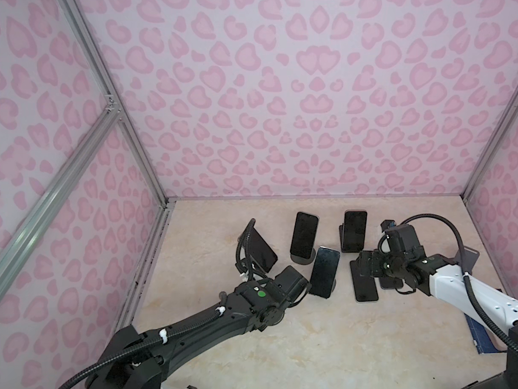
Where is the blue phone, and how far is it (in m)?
(362, 269), 0.819 m
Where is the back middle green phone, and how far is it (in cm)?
(305, 226), 96.8 cm
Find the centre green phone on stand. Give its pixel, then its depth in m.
(325, 264), 0.940 m
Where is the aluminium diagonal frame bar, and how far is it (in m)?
(111, 119), 0.883 m
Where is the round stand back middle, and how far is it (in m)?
(299, 259), 1.044 m
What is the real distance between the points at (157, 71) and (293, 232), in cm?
59.9
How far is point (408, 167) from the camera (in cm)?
116.8
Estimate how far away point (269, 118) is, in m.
1.016
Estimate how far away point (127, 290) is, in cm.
102.4
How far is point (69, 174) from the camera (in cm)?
73.4
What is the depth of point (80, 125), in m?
0.820
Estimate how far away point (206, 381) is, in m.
0.817
